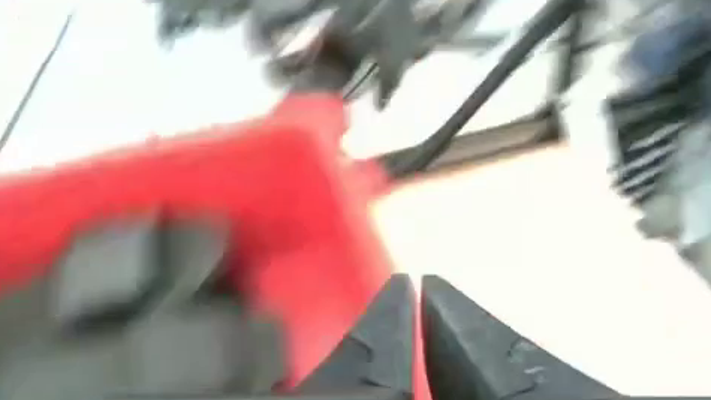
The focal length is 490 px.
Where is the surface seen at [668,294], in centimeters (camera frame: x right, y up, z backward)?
(33.8, -10.2, -50.7)

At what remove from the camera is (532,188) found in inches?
25.28

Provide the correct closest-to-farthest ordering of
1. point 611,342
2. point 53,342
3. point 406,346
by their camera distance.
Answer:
point 406,346 < point 53,342 < point 611,342

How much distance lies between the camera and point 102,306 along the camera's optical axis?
0.427m

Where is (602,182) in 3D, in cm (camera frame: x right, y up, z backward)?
(33.0, 2.4, -63.4)

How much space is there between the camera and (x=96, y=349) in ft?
1.306

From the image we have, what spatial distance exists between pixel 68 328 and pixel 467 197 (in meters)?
0.469

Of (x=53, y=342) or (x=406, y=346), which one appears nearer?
(x=406, y=346)

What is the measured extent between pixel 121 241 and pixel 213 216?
84mm

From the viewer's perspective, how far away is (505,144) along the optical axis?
2.319ft

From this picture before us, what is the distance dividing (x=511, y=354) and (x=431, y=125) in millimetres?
693

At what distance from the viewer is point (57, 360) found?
15.45 inches

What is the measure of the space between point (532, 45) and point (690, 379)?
41.6cm

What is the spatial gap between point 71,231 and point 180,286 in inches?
5.28

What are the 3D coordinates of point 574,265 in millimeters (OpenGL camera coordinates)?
(252, -76, -547)

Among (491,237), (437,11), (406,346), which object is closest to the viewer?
(406,346)

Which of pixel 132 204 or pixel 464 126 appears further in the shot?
pixel 464 126

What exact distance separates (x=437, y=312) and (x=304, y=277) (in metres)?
0.488

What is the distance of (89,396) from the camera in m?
0.372

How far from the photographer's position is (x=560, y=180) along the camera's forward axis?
0.645 m

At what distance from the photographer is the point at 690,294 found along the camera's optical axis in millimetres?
504

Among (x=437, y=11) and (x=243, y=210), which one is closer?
(x=437, y=11)

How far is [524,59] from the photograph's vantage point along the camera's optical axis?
624 millimetres
